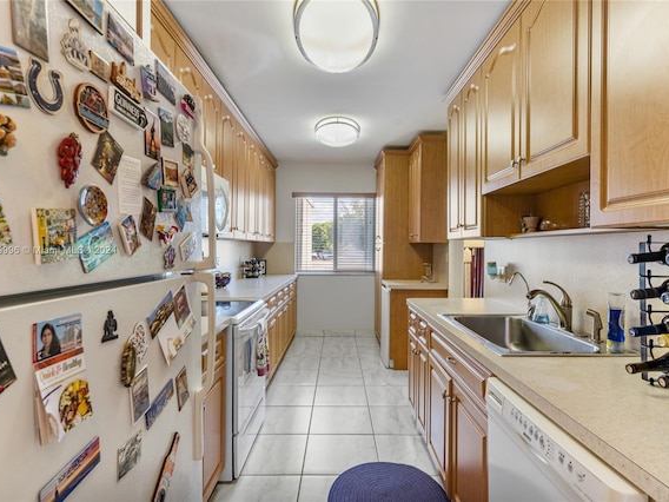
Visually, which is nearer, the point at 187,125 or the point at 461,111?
the point at 187,125

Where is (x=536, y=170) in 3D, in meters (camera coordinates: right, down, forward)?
(0.91, -0.37, 1.56)

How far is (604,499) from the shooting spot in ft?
2.14

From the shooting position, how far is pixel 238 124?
3267 mm

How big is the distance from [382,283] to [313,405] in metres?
1.76

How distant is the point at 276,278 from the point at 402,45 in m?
3.00

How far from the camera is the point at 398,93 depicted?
9.17ft

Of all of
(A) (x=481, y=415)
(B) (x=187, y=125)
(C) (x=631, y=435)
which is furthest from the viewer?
(A) (x=481, y=415)

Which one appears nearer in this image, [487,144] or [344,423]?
[487,144]

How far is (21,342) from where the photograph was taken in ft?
1.66

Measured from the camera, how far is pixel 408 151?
4226 millimetres

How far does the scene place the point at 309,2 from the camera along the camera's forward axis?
170 cm

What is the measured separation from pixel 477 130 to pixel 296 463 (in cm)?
236

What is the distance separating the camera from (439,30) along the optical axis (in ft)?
6.46

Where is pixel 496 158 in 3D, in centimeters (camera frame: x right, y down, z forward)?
(91, -52, 194)

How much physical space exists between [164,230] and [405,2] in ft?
5.45

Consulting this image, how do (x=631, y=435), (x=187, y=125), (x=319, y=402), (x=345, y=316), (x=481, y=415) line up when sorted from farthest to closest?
(x=345, y=316), (x=319, y=402), (x=481, y=415), (x=187, y=125), (x=631, y=435)

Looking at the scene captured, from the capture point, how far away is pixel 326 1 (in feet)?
5.64

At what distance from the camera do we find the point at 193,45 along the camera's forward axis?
2140mm

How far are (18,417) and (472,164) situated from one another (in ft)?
7.78

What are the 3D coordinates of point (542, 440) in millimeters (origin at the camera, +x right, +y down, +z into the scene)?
(513, 466, 851)

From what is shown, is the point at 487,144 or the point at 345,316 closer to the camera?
the point at 487,144

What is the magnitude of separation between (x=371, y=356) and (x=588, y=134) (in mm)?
3465
